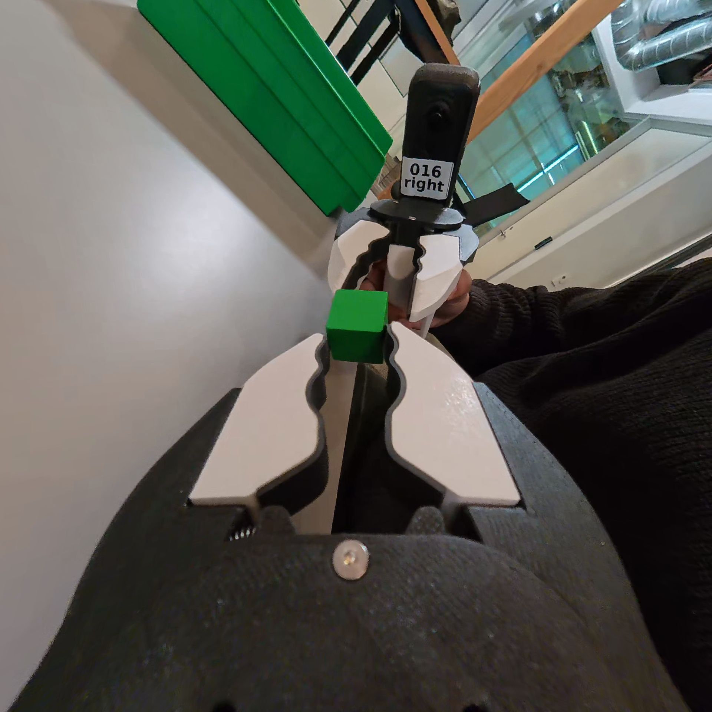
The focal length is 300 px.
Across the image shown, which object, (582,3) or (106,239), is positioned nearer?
(106,239)

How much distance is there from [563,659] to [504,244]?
12.961 ft

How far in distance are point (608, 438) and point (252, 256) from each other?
1.022ft

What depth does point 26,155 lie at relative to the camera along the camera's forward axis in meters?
0.154

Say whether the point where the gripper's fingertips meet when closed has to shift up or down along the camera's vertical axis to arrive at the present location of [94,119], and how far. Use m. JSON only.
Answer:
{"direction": "up", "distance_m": 0.145}

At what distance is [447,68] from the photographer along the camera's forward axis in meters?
0.189

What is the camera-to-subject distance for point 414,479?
6.7cm

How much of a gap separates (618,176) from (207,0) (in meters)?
3.857

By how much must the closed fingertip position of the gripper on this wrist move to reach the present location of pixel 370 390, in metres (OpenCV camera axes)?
(0.016, 0.047, 0.173)

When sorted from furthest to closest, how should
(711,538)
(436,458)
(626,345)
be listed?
(626,345), (711,538), (436,458)

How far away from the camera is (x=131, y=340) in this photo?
0.488ft

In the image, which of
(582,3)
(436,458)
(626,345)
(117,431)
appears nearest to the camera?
(436,458)

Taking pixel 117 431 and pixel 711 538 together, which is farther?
pixel 711 538

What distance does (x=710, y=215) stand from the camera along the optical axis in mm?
2314

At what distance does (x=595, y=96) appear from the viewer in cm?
369.8

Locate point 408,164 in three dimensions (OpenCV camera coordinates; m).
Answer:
(0.041, -0.149, 0.233)

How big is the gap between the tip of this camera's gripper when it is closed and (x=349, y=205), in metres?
0.306

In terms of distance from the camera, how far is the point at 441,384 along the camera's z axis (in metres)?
0.094

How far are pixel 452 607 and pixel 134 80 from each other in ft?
1.262

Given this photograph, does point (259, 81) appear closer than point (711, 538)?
No

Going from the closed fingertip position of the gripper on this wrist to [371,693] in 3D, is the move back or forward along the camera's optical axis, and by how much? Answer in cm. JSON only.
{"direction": "back", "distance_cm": 10.7}

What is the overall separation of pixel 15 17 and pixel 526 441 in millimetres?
366

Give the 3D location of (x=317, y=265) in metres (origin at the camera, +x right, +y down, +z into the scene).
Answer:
(-0.042, -0.098, 0.323)

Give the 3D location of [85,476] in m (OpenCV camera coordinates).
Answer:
(-0.103, 0.046, 0.113)

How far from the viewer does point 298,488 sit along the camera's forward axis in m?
0.070

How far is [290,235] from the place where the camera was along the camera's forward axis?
1.020ft

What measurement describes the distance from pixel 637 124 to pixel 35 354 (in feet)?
16.228
